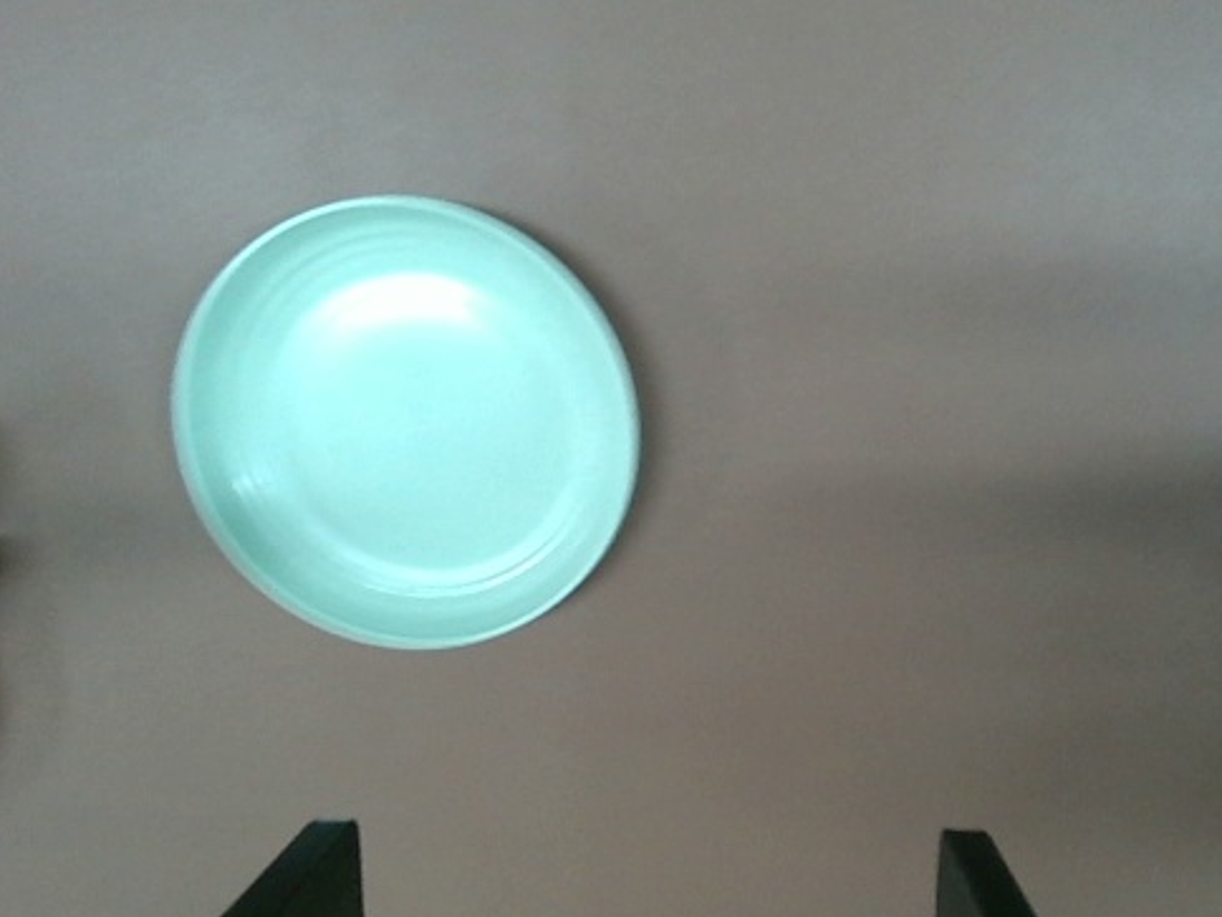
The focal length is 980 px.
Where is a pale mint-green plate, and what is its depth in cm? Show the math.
Position in the image: (405, 402)
Opposite edges: (175, 423), (637, 423)
Span in pixels = 637 - 175 = 462 px
Real span ≈ 20.1 cm
Distance from the camera = focal length · real span / span in pixels = 980 · 20.1 / 462 = 42.6 cm
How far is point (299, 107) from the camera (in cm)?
40.9
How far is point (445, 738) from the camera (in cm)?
49.4
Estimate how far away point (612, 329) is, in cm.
43.7
